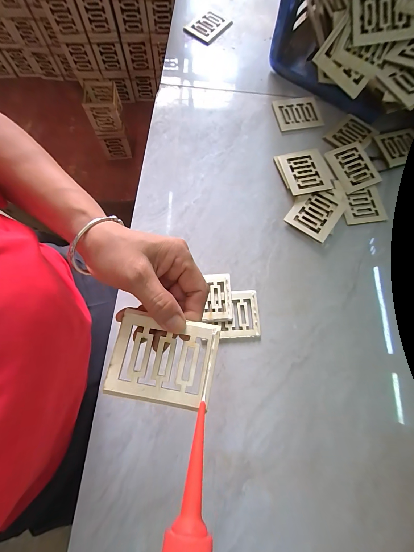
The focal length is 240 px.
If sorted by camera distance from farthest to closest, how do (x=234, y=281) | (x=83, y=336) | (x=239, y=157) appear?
(x=239, y=157) > (x=234, y=281) > (x=83, y=336)

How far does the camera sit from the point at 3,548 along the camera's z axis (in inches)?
33.40

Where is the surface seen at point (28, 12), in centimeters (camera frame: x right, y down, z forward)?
(-42.4, -62.7, 57.6)

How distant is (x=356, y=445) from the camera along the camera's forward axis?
29.9cm

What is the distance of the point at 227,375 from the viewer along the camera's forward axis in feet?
1.034

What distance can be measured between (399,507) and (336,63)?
0.567 meters

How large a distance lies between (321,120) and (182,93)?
9.82 inches

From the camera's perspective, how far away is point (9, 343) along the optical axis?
0.170 meters

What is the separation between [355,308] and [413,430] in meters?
0.163

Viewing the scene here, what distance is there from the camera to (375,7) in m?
0.308

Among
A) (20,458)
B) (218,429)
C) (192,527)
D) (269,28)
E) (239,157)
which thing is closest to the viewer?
(192,527)

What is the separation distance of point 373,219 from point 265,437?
0.355m

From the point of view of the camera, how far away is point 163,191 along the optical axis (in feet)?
1.251

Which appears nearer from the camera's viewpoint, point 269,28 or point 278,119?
point 278,119

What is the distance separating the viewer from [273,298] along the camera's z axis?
345 mm

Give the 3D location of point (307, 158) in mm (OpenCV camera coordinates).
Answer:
(165, -192, 397)

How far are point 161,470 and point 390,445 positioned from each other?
0.285m

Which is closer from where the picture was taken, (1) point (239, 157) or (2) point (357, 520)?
(2) point (357, 520)

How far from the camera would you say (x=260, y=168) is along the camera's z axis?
1.314ft

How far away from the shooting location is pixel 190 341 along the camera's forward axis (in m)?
0.198

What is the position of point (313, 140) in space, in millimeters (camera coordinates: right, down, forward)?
(182, -231, 414)

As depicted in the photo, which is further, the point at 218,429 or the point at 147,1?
the point at 147,1

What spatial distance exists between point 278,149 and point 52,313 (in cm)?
40.7
